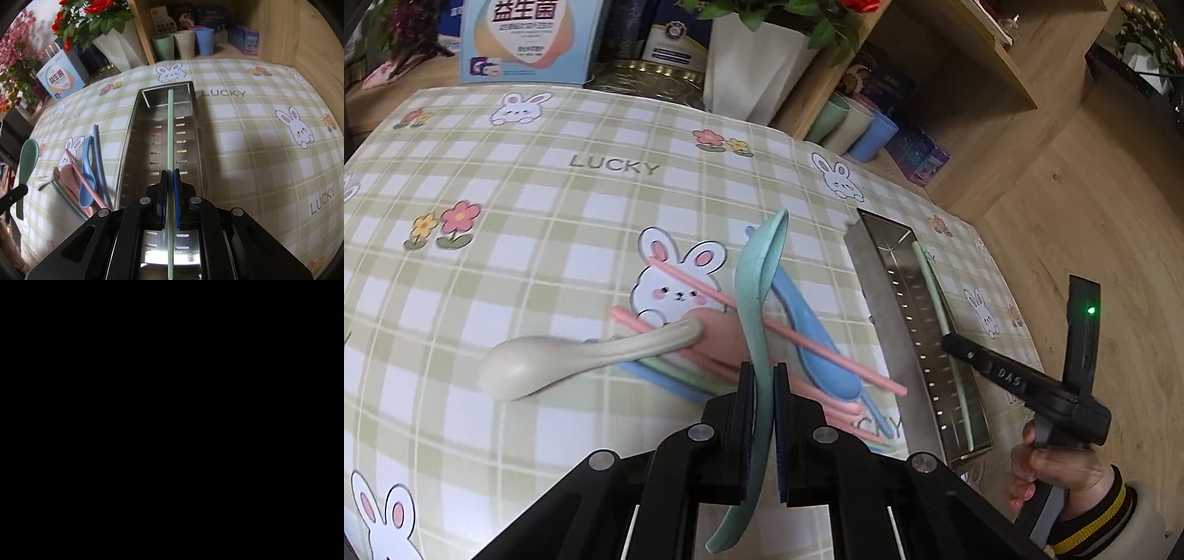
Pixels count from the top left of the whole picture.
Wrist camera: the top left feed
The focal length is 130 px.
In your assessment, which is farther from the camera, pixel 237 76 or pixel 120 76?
pixel 120 76

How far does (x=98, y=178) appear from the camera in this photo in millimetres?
185

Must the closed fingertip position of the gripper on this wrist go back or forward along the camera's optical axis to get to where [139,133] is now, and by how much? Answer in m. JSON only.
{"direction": "forward", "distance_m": 0.064}

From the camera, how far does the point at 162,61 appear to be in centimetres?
35.7

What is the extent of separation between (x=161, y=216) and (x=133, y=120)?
14.5 cm

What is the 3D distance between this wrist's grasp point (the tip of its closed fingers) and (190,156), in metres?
0.06

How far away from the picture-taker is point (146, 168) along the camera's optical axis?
0.598ft

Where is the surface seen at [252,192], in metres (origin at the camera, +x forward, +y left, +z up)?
(0.133, -0.101, -0.061)

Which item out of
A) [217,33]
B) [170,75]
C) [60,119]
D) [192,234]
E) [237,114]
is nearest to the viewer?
[192,234]

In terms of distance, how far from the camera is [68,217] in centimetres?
15.5

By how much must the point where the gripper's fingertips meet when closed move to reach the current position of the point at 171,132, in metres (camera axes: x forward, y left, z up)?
(0.004, -0.001, 0.047)

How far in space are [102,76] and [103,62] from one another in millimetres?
137

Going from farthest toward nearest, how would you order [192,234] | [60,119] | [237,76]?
1. [60,119]
2. [237,76]
3. [192,234]

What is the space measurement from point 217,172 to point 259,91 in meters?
0.21

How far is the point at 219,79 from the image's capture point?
266 millimetres

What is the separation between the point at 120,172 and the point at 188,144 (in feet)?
0.33

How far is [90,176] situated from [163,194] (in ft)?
0.49

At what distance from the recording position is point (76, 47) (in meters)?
0.39

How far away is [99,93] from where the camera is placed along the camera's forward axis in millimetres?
348

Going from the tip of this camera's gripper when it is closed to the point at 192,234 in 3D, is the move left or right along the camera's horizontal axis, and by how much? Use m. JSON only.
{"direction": "right", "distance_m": 0.025}

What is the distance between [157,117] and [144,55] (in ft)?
0.99

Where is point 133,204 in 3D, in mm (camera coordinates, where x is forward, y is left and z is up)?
(73, 22, -37)

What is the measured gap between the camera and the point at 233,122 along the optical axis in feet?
0.64

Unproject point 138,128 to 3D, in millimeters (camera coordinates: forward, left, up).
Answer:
(193, 47, 22)

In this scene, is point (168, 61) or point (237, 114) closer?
point (237, 114)

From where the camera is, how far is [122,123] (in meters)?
0.24

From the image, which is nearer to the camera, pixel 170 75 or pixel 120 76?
pixel 170 75
